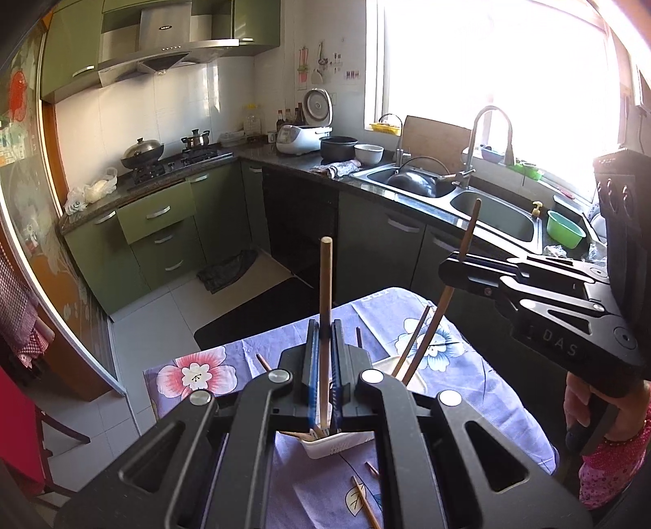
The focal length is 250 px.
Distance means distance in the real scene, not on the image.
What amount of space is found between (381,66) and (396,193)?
3.340ft

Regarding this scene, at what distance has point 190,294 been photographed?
5.201 feet

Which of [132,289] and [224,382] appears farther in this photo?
[132,289]

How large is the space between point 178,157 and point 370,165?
1.414m

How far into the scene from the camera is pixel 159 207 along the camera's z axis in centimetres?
116.2

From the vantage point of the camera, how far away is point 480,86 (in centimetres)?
83.7

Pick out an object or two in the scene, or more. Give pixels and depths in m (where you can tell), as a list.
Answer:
- light chopstick [325,285]
- floral-clothed bench [212,366]: 0.413 m

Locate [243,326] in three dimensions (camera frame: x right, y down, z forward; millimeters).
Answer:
(-470, 349, 1389)

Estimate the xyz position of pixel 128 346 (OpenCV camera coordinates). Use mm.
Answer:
(-1231, 502, 1167)

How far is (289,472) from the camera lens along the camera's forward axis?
0.889 feet

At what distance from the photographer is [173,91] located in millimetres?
1307

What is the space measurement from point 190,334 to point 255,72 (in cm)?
215.9

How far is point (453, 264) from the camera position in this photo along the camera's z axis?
148 millimetres

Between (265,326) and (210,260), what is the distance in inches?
28.28

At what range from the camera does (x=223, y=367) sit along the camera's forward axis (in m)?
0.414

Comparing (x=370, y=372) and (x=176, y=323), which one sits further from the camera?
(x=176, y=323)

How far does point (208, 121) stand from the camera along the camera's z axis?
1661 millimetres
